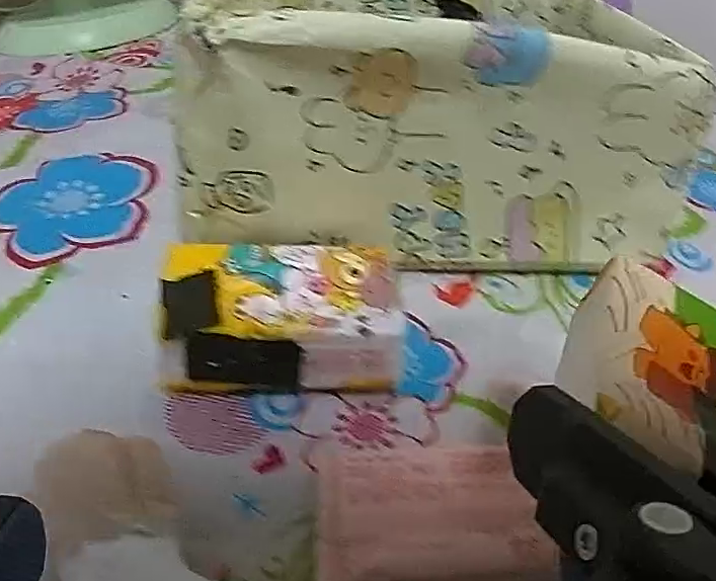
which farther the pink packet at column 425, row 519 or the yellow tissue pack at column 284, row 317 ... The yellow tissue pack.
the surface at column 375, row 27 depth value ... 7 inches.
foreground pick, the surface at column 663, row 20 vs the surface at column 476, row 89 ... The surface at column 476, row 89.
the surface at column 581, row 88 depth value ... 8 inches.
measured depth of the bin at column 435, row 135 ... 8 inches.
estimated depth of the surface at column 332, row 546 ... 6 inches.
